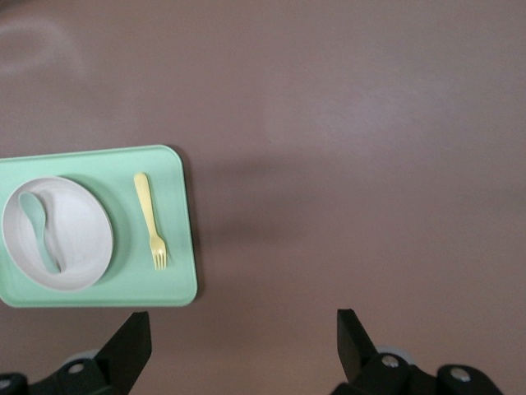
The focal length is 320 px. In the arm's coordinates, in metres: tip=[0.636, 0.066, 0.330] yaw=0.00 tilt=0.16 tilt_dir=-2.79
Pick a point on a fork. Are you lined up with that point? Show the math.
Fork: at (150, 219)
Going straight down, the gripper lands at: (289, 201)
Error right in the image ≈ -0.223 m
Error up in the image ≈ -0.032 m
Image right, in the arm's axes = (cos(yaw), sin(yaw)) = (cos(0.00), sin(0.00)) = (1.000, 0.000)
Image up, in the arm's axes = (-sin(yaw), cos(yaw)) = (0.000, 1.000)
Move = error right · image right + error up · image up = -0.223 · (1.000, 0.000) + (-0.032) · (0.000, 1.000) = (-0.223, -0.032) m
Target = tip + move = (0.636, 0.066) + (-0.223, -0.032) = (0.413, 0.034) m
Length of the move = √((-0.223)² + (-0.032)²) = 0.225 m
Lined up (within 0.02 m)? 0.225 ≥ 0.02, so no
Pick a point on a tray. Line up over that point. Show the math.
Tray: at (177, 271)
Going straight down, the gripper lands at: (289, 201)
Error right in the image ≈ -0.185 m
Error up in the image ≈ -0.122 m
Image right, in the arm's axes = (cos(yaw), sin(yaw)) = (cos(0.00), sin(0.00)) = (1.000, 0.000)
Image up, in the arm's axes = (-sin(yaw), cos(yaw)) = (0.000, 1.000)
Move = error right · image right + error up · image up = -0.185 · (1.000, 0.000) + (-0.122) · (0.000, 1.000) = (-0.185, -0.122) m
Target = tip + move = (0.636, 0.066) + (-0.185, -0.122) = (0.451, -0.056) m
Length of the move = √((-0.185)² + (-0.122)²) = 0.222 m
Lined up to begin with (within 0.02 m)? 0.222 ≥ 0.02, so no
